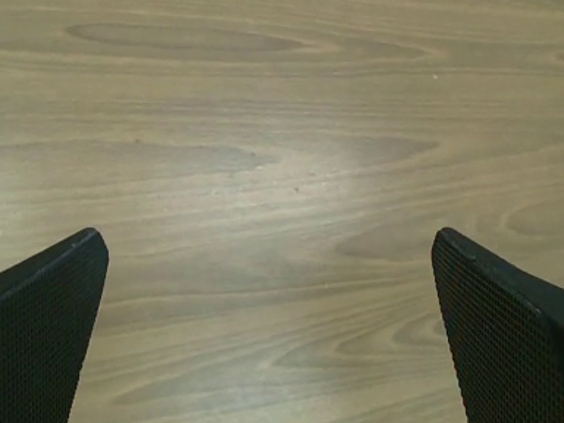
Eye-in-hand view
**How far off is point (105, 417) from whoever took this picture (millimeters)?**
326

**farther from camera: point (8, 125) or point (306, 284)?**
point (306, 284)

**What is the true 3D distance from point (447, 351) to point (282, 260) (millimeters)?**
146

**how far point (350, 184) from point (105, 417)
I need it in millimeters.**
211

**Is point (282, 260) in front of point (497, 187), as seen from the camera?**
yes

